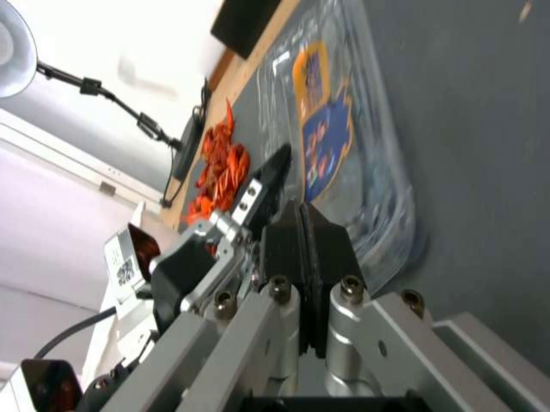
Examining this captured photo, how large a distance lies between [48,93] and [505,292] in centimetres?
106.1

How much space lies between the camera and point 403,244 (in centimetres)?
15.0

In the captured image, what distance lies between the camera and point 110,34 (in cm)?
70.6

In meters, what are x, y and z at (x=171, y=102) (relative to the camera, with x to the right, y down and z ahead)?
(-0.321, -0.244, 0.849)

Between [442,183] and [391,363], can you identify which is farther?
[442,183]

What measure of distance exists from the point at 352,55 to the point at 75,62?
82.2cm

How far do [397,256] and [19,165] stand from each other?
1014mm

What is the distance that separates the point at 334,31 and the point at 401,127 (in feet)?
0.424

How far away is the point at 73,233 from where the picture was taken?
83.3 centimetres

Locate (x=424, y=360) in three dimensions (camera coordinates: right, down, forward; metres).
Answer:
(0.033, 0.025, 0.061)

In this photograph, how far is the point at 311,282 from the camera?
0.331 ft

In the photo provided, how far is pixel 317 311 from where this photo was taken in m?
0.096

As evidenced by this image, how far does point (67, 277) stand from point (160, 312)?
0.956 metres

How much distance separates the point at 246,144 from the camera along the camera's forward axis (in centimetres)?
39.9

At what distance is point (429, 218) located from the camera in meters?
0.146

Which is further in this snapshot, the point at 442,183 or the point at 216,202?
the point at 216,202

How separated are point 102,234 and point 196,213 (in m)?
0.626

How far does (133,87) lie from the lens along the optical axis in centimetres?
81.3

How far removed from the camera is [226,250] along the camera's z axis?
0.175 m

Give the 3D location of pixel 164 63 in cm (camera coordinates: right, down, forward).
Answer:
(-30.8, -30.0, 75.9)

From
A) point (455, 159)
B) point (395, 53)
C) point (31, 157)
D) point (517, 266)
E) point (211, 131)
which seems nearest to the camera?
point (517, 266)

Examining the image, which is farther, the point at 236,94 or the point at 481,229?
the point at 236,94

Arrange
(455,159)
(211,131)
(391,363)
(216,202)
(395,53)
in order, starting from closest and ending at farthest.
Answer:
(391,363) < (455,159) < (395,53) < (216,202) < (211,131)
